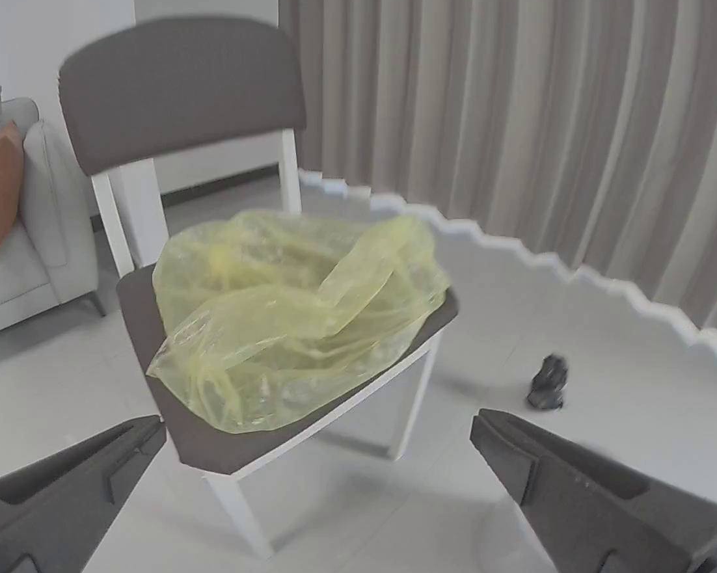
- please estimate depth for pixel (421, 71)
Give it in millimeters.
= 1390
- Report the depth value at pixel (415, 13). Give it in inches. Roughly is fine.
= 49
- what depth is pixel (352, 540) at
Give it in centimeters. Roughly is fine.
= 58
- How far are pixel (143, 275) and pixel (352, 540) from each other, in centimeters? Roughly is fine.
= 62
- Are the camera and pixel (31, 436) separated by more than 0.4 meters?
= Yes
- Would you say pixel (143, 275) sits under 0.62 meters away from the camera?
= Yes
